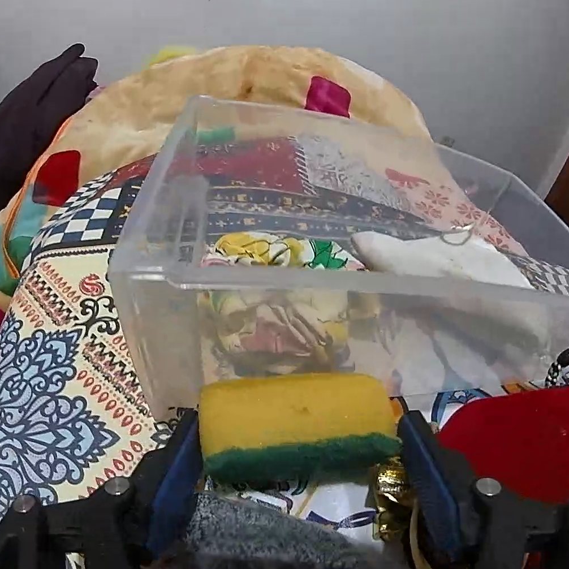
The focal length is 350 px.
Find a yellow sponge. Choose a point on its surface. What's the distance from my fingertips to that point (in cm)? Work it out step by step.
Where the fingertips would meet: pixel (303, 419), depth ≈ 13.1 cm
Yellow sponge: pixel (292, 426), depth ≈ 9.9 cm
Forward = object depth - fingertip depth = 9.9 - 13.1 = -3.2 cm
Right of the fingertips ≈ -0.3 cm
Down from the fingertips ≈ -0.6 cm
Total distance = √(forward² + right² + down²) = √((-3.2)² + (-0.3)² + (-0.6)²) = 3.3 cm
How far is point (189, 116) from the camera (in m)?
0.137
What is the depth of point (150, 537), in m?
0.061
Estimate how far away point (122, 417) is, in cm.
12.2
